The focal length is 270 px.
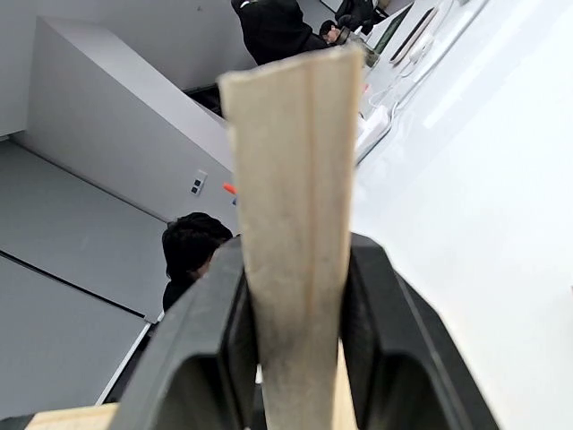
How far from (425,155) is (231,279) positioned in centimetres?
40.0

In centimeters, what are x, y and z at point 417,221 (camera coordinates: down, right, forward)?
(-0.8, 15.1, 32.3)

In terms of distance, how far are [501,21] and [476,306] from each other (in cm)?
43.5

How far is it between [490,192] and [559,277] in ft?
0.354

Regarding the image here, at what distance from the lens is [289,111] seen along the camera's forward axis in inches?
2.16

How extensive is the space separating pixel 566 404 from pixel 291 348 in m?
0.153

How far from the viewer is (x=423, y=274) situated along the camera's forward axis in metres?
0.270

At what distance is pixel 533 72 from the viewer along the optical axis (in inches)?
10.85

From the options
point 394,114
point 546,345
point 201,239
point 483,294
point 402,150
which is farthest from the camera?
point 201,239

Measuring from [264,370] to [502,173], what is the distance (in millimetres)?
277

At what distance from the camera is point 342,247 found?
6.2 cm

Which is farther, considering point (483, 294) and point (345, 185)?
point (483, 294)

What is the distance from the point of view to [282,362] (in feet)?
0.247

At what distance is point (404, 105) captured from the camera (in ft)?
1.867

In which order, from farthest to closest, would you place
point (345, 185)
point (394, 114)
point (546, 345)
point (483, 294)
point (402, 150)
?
1. point (394, 114)
2. point (402, 150)
3. point (483, 294)
4. point (546, 345)
5. point (345, 185)

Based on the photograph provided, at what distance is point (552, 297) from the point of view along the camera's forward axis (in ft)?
0.527

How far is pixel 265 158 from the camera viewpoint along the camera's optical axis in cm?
5.7

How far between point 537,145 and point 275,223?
27.9 centimetres

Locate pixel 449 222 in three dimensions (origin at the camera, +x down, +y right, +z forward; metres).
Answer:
(-0.006, 0.161, 0.275)

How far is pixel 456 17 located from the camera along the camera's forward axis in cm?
55.1

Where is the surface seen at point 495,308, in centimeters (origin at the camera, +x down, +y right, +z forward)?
(5.6, 14.3, 18.9)

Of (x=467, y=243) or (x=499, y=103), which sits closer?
(x=467, y=243)

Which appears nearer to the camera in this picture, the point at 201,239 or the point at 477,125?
the point at 477,125
